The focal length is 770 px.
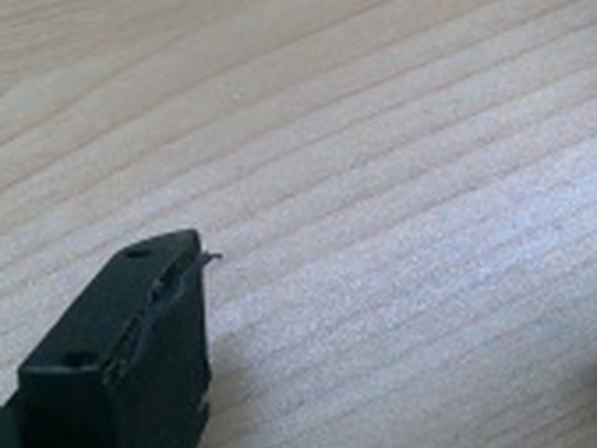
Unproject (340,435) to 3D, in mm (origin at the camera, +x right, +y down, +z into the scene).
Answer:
(6, 29, 104)

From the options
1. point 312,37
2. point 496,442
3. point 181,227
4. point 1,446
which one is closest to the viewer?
point 1,446

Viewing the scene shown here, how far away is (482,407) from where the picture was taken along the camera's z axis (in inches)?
4.12

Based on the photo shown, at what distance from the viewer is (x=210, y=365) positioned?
0.359 ft

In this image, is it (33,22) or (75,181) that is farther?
(33,22)

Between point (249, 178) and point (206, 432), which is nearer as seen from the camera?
point (206, 432)

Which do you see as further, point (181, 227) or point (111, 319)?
point (181, 227)

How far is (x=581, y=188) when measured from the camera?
12.2 centimetres

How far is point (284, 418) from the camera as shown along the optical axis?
0.347 ft

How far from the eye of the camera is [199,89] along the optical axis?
13.8 cm

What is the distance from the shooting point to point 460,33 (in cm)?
14.2

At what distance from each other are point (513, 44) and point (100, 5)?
0.079 metres

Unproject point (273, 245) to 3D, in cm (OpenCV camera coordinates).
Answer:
(-0.4, 0.3, 12.0)

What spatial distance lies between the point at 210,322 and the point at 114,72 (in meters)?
0.054

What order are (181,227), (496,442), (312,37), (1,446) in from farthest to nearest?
(312,37)
(181,227)
(496,442)
(1,446)

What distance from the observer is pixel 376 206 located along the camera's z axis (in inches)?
4.85

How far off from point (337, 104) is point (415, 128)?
14 mm

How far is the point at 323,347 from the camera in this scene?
0.364 ft

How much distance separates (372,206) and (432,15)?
0.045 metres

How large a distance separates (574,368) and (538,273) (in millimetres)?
16

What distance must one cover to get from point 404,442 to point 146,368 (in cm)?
4.4

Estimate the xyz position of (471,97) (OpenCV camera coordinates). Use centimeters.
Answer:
(3.1, -2.2, 13.4)

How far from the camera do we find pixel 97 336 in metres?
0.071
